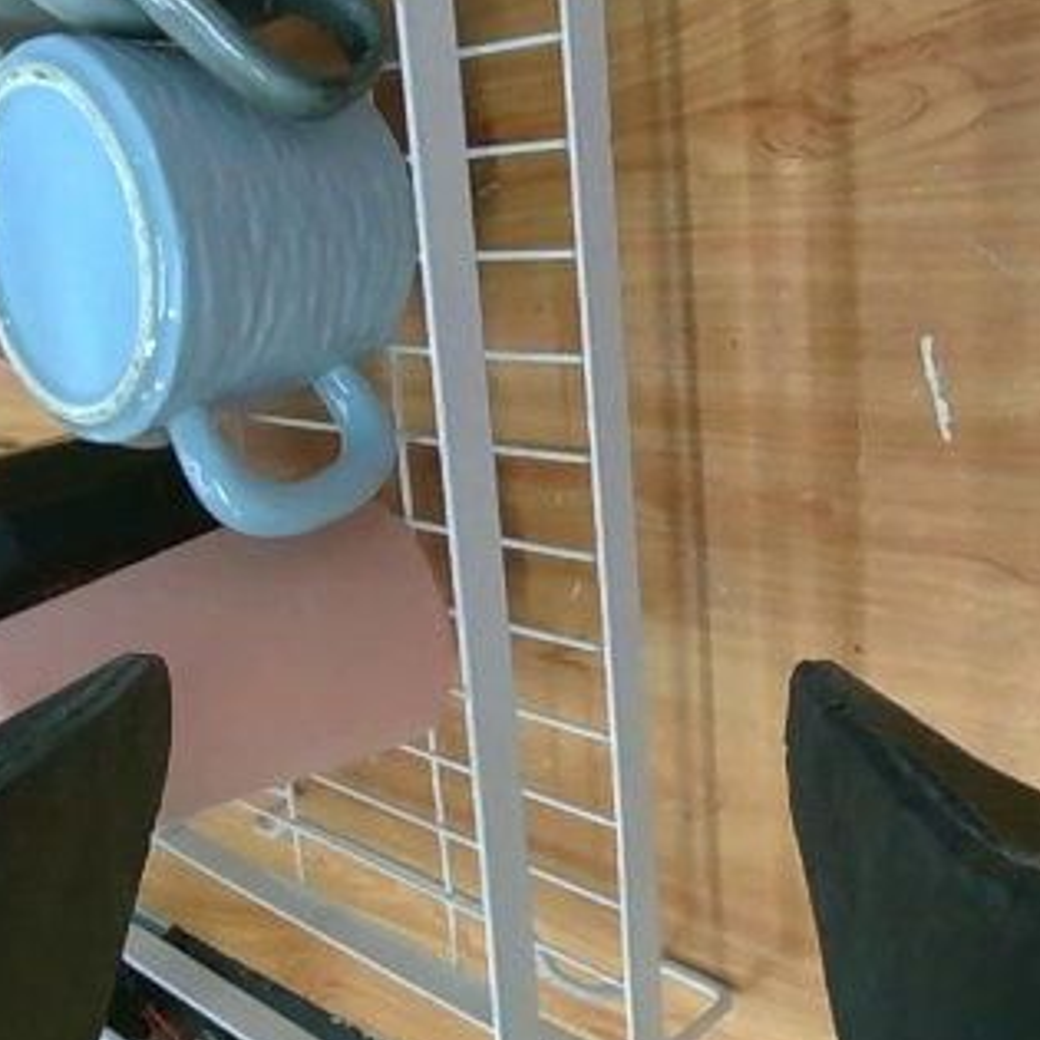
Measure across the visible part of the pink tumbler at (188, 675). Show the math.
Physical size ~ 7.0 cm
Endpoints: (150, 559), (228, 797)
Size in pixels = sqrt((228 - 150)**2 + (797 - 559)**2) = 250 px
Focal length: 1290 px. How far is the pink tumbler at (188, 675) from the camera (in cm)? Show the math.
Depth = focal length * physical size / size in pixels = 1290 * 7.0 / 250 = 36.1 cm
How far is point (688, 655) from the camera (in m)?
0.388
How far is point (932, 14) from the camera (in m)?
0.293
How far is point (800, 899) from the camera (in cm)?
38.1
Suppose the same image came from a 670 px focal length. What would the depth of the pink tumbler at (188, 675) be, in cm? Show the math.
Depth = focal length * physical size / size in pixels = 670 * 7.0 / 250 = 18.8 cm
